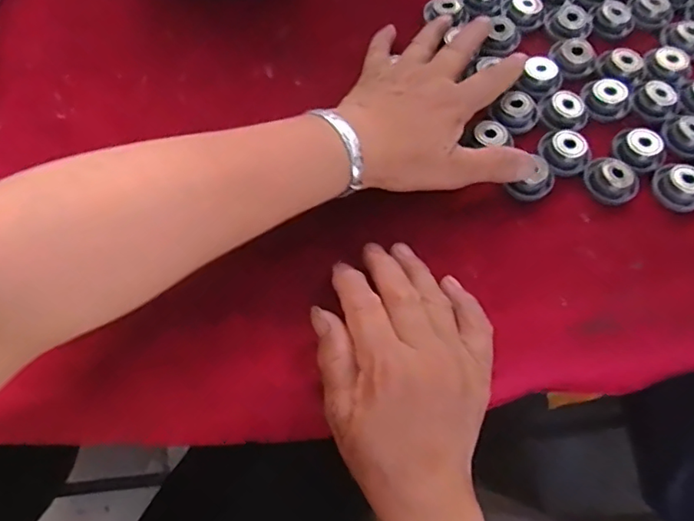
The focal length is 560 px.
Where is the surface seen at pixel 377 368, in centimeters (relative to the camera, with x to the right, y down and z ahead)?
(1.5, 5.5, 28.8)

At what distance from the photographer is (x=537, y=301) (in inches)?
13.54

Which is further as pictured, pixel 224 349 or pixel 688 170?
pixel 688 170

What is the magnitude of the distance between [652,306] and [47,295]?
334mm

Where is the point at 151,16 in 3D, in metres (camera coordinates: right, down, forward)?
(-0.154, -0.192, 0.430)

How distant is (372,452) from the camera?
287 mm

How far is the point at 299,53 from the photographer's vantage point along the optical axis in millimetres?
425

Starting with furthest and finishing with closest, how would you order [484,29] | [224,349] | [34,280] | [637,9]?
[637,9] → [484,29] → [224,349] → [34,280]

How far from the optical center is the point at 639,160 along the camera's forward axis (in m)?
0.40

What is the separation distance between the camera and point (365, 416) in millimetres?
286

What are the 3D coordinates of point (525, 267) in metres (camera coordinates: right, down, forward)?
(0.109, 0.005, 0.354)

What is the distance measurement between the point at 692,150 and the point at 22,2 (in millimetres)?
506

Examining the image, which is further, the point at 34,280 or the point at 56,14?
the point at 56,14

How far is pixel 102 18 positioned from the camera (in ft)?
1.37

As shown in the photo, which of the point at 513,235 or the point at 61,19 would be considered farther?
the point at 61,19

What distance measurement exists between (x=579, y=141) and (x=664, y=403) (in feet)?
1.54

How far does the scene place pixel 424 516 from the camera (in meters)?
0.28

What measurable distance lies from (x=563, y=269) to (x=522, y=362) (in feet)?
0.21

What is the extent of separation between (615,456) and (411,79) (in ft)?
2.46

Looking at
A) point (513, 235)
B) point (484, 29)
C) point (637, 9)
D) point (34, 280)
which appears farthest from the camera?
point (637, 9)

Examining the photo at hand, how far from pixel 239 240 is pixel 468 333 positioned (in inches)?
5.37

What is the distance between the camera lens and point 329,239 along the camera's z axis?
1.128 ft

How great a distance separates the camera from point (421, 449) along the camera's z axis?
285mm
